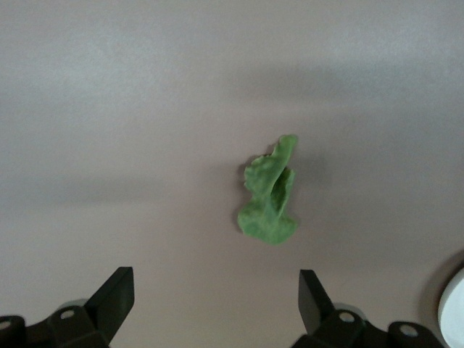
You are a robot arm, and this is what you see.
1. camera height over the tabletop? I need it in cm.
30.9 cm.
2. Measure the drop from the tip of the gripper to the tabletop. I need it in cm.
17.3 cm.
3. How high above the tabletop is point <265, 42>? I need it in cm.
0.0 cm.
